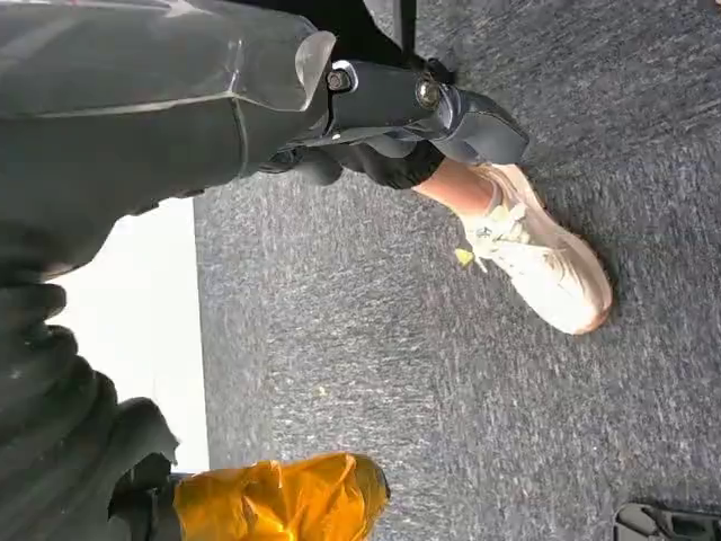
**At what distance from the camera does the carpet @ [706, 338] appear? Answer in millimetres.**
432mm.

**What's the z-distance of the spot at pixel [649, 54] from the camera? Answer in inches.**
18.9in.

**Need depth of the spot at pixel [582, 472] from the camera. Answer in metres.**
0.513m.

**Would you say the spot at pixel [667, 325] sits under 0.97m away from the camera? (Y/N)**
Y.

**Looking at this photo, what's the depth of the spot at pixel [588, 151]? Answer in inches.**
20.7in.

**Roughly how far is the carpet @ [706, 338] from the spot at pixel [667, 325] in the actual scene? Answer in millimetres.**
35mm.

